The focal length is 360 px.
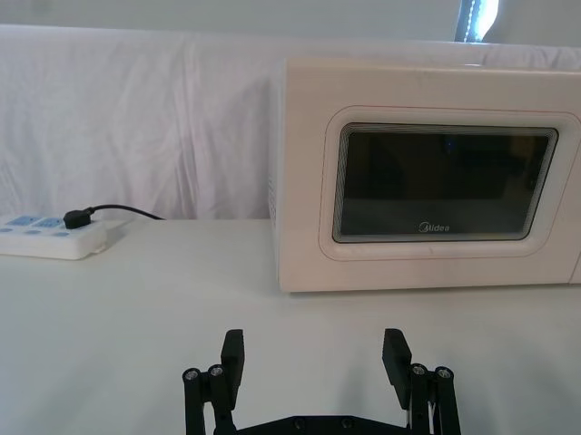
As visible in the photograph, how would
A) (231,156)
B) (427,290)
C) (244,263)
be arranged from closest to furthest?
(427,290)
(244,263)
(231,156)

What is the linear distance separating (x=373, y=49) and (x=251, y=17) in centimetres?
32.9

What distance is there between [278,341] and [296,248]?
0.092 meters

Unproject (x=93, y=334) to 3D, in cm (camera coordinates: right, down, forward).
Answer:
(-19.0, 11.2, 33.9)

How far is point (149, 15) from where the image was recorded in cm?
75.2

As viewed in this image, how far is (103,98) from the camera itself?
598mm

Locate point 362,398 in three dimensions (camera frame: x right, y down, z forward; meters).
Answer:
(0.053, 0.141, 0.277)

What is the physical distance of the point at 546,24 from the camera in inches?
33.57

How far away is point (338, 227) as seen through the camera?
371 mm

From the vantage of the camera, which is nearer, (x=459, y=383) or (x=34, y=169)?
(x=459, y=383)

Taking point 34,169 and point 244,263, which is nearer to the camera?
point 244,263

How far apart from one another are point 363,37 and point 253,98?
38.1 cm

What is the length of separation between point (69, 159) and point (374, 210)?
1.790 ft

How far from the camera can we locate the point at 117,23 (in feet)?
2.455

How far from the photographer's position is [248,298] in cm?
40.1

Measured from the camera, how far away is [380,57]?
2.026ft

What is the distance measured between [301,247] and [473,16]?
0.799 m

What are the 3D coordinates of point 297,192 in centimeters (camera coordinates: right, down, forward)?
(0.4, -2.3, 34.6)

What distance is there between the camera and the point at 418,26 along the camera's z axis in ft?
2.751

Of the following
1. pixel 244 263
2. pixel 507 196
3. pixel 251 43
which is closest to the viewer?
pixel 507 196

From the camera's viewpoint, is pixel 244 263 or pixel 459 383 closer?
pixel 459 383

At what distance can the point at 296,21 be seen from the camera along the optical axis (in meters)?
0.808

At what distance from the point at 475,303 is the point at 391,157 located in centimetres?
19.6
